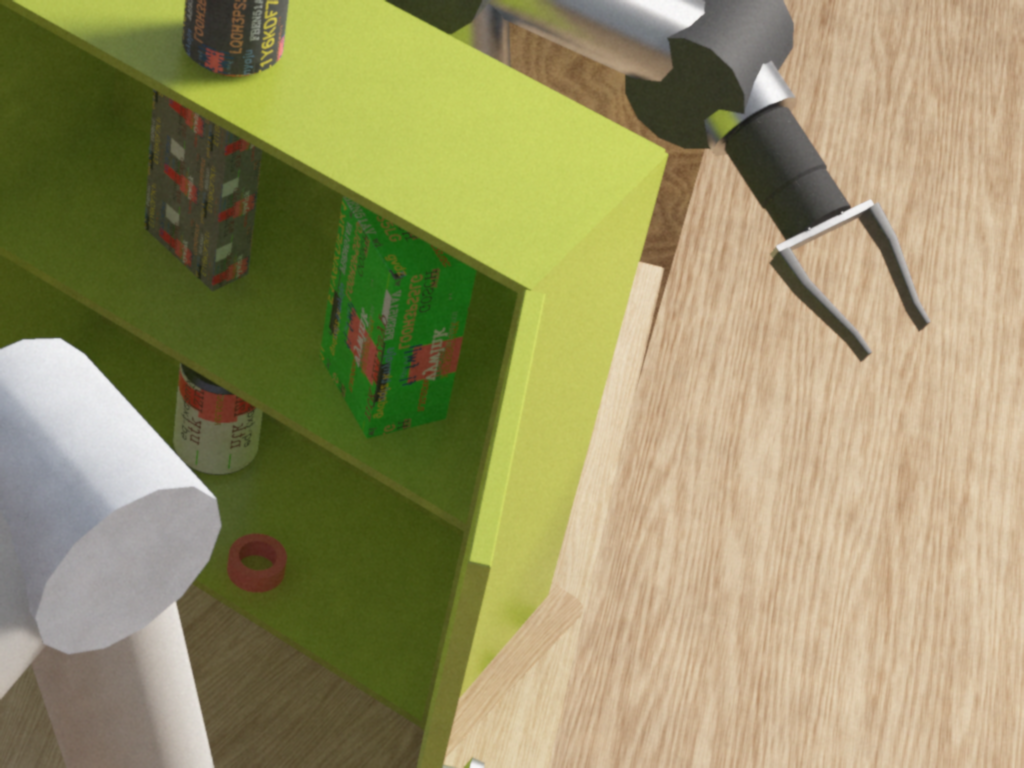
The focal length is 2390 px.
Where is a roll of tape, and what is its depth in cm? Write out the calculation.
Pixel: (256, 577)
Opposite edges: (228, 559), (285, 567)
Size in the image = √((285 − 228)² + (567 − 559)²) = 58 px
Actual size ≈ 4.8 cm
Depth = focal length × actual size ÷ size in the image = 2390 × 4.8 ÷ 58 = 197.8 cm
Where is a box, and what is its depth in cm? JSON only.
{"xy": [393, 322], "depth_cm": 172.0}
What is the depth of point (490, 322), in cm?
190.7
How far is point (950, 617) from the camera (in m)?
3.228
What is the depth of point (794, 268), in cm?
191.1
